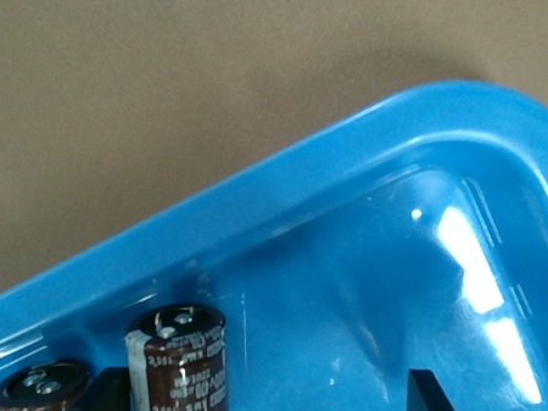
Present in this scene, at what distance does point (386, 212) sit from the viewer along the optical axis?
14.2 centimetres

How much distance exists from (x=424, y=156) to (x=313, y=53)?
0.045 m

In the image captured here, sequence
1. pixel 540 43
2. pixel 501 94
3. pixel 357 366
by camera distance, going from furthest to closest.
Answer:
pixel 357 366 > pixel 540 43 > pixel 501 94

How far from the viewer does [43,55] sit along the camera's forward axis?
0.150 metres

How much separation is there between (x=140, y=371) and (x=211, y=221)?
0.171 feet

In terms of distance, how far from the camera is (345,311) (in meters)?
0.151

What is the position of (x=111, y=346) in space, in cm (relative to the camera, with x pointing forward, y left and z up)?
(16.6, 5.7, -4.9)

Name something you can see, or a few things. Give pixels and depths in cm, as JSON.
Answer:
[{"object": "tray", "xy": [393, 125], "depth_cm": 10.8}, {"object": "brown capacitor", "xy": [183, 392], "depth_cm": 13.6}]

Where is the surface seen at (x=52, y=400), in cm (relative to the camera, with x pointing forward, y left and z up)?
(14.8, 6.9, -6.1)

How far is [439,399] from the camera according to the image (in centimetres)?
12.6

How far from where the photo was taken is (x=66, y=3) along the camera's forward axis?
146mm

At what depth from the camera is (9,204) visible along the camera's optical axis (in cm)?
16.3

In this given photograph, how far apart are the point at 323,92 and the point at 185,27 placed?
0.045 m

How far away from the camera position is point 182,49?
0.472ft

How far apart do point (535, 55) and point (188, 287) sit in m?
0.127

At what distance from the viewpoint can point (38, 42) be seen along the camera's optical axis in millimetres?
150

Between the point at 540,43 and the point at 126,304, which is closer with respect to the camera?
the point at 540,43

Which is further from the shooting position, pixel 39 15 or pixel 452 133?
pixel 39 15
